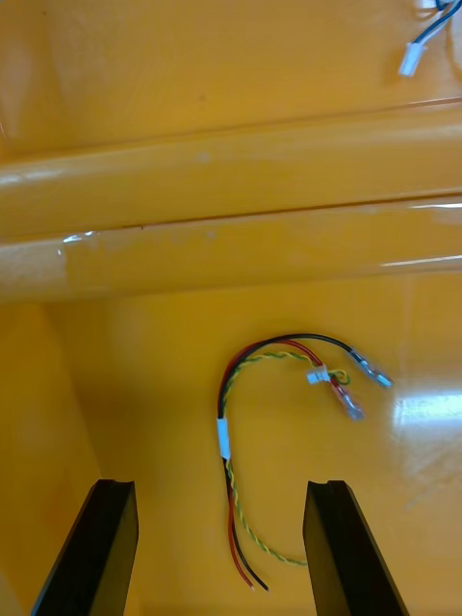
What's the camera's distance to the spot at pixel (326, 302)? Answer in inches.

I'd estimate 5.9 in.

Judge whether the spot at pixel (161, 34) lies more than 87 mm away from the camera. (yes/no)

yes

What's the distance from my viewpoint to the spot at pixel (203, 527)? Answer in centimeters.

About 20.4 cm.

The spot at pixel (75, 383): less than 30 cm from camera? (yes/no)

yes

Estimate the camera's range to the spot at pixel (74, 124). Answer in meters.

I'd estimate 0.133 m.

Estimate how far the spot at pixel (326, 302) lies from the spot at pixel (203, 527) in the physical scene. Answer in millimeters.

Looks like 143 mm.

